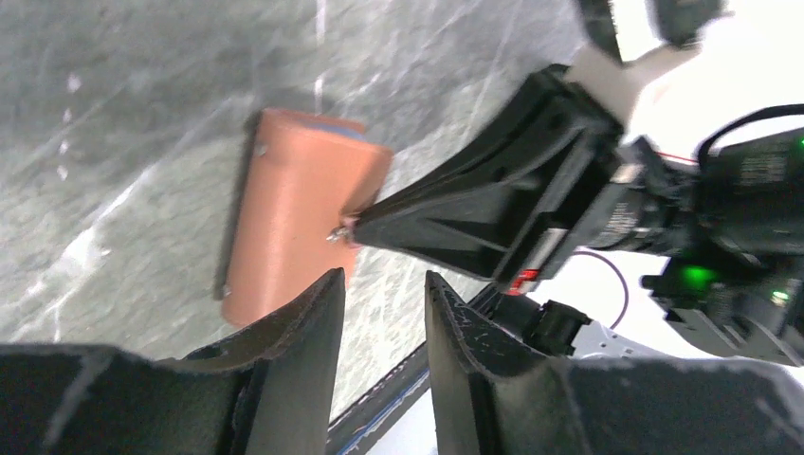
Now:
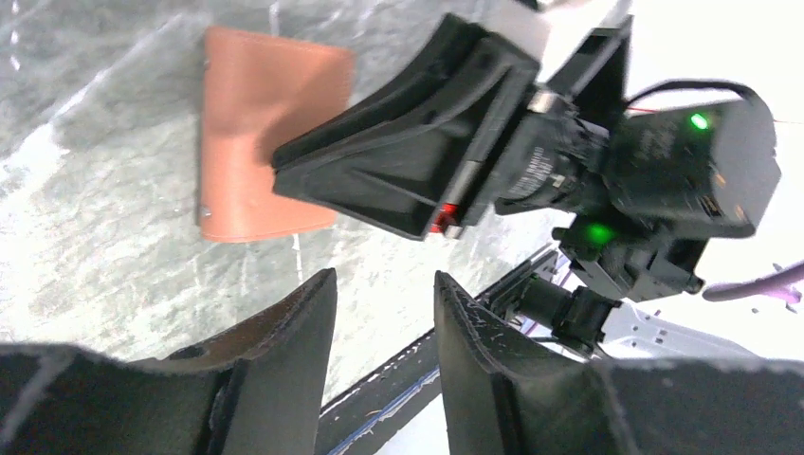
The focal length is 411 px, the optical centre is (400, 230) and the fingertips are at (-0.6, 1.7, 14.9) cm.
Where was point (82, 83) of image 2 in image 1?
[128, 182]
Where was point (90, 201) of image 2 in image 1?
[126, 295]
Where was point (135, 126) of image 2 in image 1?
[175, 215]
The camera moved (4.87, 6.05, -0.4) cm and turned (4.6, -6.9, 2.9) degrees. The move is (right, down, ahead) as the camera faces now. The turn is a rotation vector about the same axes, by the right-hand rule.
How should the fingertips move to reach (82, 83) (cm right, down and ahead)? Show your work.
Same point in image 1: (128, 182)
Lens distortion: small
Corrected for the turn = (128, 182) rotated by (-4.6, 6.9, -2.9) degrees = (194, 229)
Shift in y = 229 - 83 = 146 px
Pixels from centre = 229 - 230 = -1 px
Depth = (focal length × move down - pixels from centre × move ahead) / shift = (411 × 6.05 - (-1) × (-0.4)) / 146 = (2486.55 - 0.4) / 146 = 2486.15 / 146 = 17.0 cm
Right of the camera ≈ -13.4 cm
Down from the camera ≈ -6.2 cm
Offset = (right, down, depth) - fingertips = (-13.4, -6.2, 17.0) - (-0.6, 1.7, 14.9) = (-12.8, -7.9, 2.1) cm
Between the fingers? no
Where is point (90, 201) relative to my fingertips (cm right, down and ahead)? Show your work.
Same point in image 1: (126, 295)
Lens distortion: small
Corrected for the turn = (126, 295) rotated by (-4.6, 6.9, -2.9) degrees = (193, 336)
Shift in y = 336 - 201 = 135 px
Pixels from centre = 336 - 230 = 106 px
Depth = (focal length × move down - pixels from centre × move ahead) / shift = (411 × 6.05 - 106 × (-0.4)) / 135 = (2486.55 - (-42.4)) / 135 = 2528.95 / 135 = 18.7 cm
Right of the camera ≈ -14.3 cm
Down from the camera ≈ -1.3 cm
Offset = (right, down, depth) - fingertips = (-14.3, -1.3, 18.7) - (-0.6, 1.7, 14.9) = (-13.7, -3.0, 3.8) cm
Between the fingers? no
